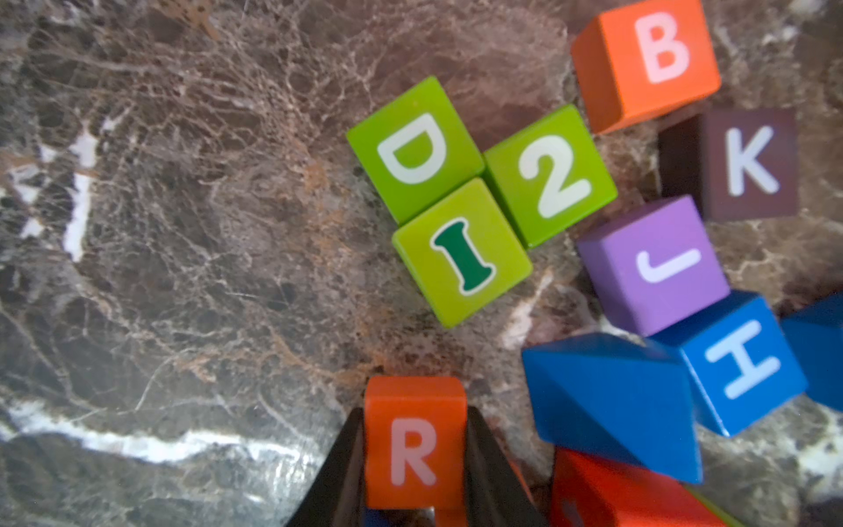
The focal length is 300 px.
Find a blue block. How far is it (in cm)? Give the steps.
Position in the image: (610, 390)
Endpoints: (601, 456), (632, 344)
Span in pixels = sqrt((632 - 601)^2 + (456 - 344)^2) = 116 px
Physical span ≈ 3.2 cm
Depth = focal length * physical span / span in pixels = 300 * 3.2 / 116 = 8.3 cm
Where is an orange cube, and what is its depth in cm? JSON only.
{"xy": [642, 52], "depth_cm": 8.4}
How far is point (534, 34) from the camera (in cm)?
9.8
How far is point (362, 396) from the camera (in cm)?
9.8
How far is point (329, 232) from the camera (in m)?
0.098
